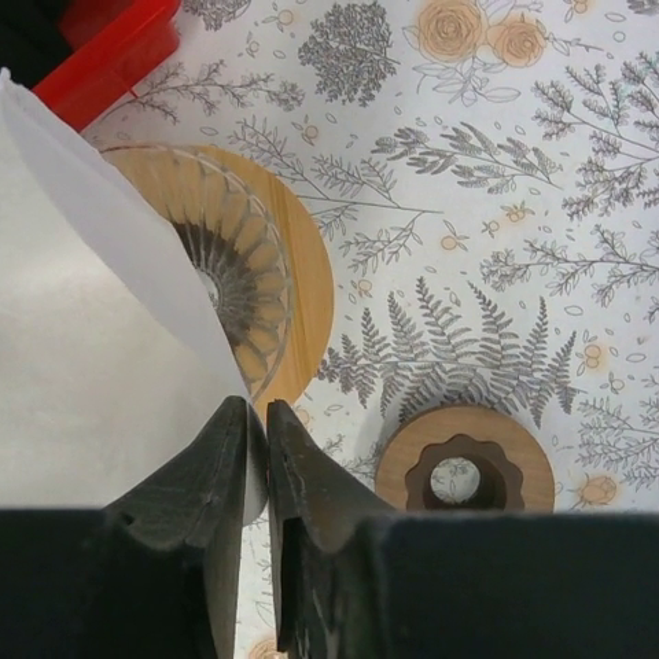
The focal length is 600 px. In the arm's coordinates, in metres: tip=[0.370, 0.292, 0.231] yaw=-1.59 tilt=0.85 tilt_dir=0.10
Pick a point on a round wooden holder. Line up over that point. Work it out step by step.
Round wooden holder: pixel (464, 431)
Going straight down, the gripper lands at: (284, 378)
Gap right in the picture: about 0.090 m
Gap up in the picture: about -0.041 m
Picture right, in the arm's axes = (cos(yaw), sin(yaw)) = (cos(-1.59), sin(-1.59)) = (-0.019, -1.000)
Picture up, in the arm's axes = (-sin(yaw), cos(yaw)) = (1.000, -0.019)
Move = gap right * picture right + gap up * picture up = 0.090 * (-0.019, -1.000) + (-0.041) * (1.000, -0.019) = (-0.043, -0.089) m
New position = tip + move = (0.370, 0.292) + (-0.043, -0.089) = (0.327, 0.203) m
Length of the move = sqrt((-0.043)^2 + (-0.089)^2) = 0.099 m
Lined up before moving (within 0.02 m)? 0.099 >= 0.02, so no
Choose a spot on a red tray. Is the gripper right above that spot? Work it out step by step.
Red tray: pixel (121, 35)
Going straight down, the gripper lands at: (284, 378)
Gap right in the picture: about -0.087 m
Gap up in the picture: about 0.165 m
Picture right, in the arm's axes = (cos(yaw), sin(yaw)) = (cos(-1.59), sin(-1.59)) = (-0.019, -1.000)
Picture up, in the arm's axes = (-sin(yaw), cos(yaw)) = (1.000, -0.019)
Move = gap right * picture right + gap up * picture up = -0.087 * (-0.019, -1.000) + 0.165 * (1.000, -0.019) = (0.167, 0.084) m
New position = tip + move = (0.370, 0.292) + (0.167, 0.084) = (0.537, 0.376) m
Length of the move = sqrt(0.167^2 + 0.084^2) = 0.187 m
Lined up (within 0.02 m)? 0.187 >= 0.02, so no
